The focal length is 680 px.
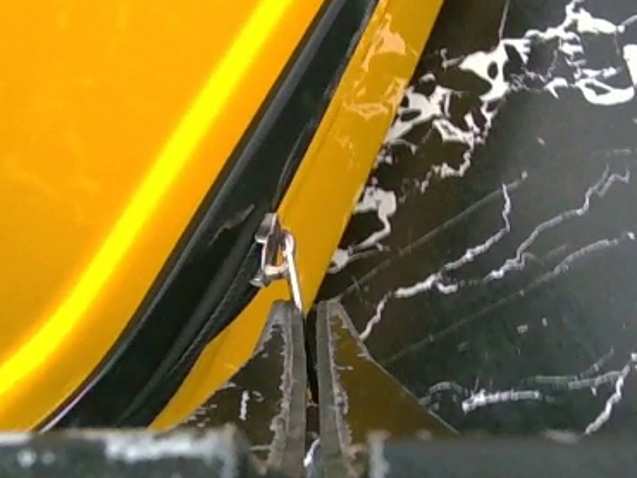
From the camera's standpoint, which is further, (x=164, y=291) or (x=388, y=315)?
(x=388, y=315)

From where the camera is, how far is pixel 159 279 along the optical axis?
142mm

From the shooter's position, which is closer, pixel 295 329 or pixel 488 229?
pixel 295 329

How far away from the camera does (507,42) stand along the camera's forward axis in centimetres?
30.8

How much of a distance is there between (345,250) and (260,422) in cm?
19.8

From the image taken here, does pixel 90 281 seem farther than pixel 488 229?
No

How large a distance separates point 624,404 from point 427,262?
87mm

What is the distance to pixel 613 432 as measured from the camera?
0.745 ft

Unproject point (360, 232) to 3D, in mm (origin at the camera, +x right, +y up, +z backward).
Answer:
(18, 3, -281)

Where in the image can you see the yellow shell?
(28, 71)

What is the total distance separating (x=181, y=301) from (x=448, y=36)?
0.221m

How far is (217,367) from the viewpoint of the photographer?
6.64 inches

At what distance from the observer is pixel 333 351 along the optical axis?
113 millimetres

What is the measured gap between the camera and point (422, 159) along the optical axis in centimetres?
29.1

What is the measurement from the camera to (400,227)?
0.914ft

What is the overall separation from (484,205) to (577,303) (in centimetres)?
5.4

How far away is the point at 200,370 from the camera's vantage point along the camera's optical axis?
0.534ft

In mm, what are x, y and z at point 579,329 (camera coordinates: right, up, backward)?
(95, -33, -244)
